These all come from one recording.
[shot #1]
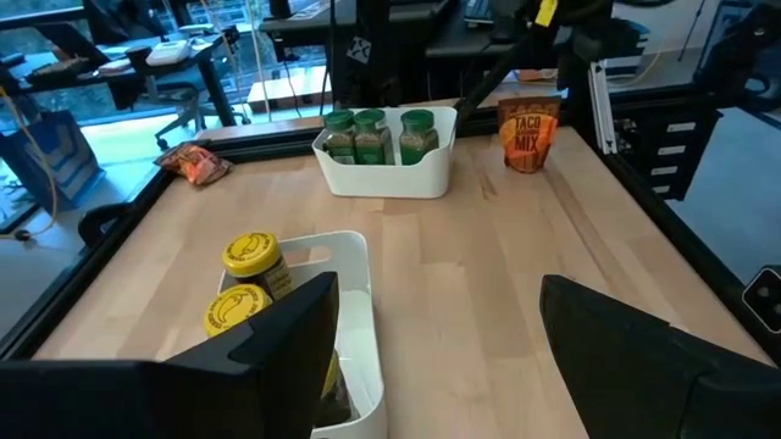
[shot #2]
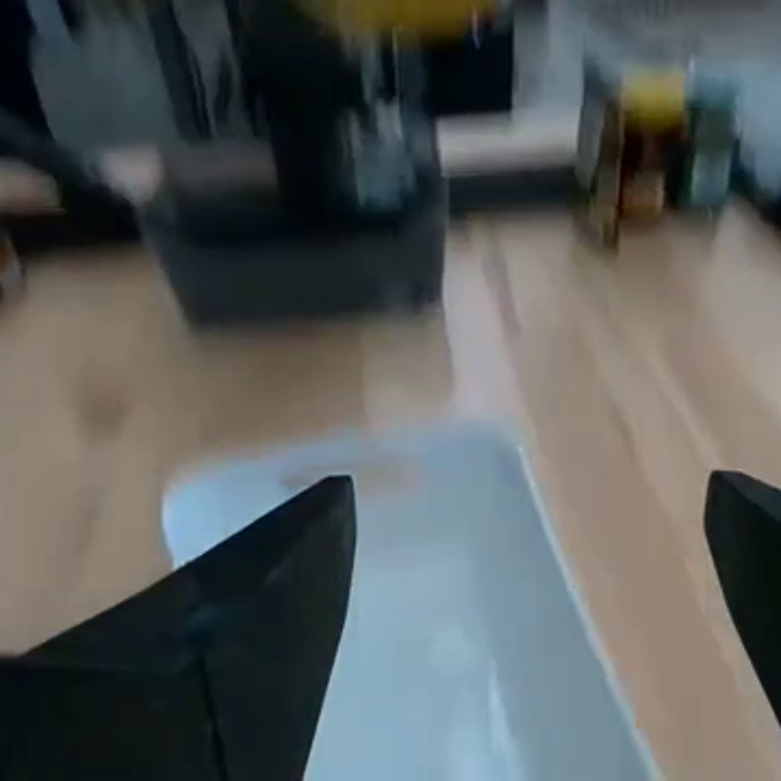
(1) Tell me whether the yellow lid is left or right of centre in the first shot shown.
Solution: Left
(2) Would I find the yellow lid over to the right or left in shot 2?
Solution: Right
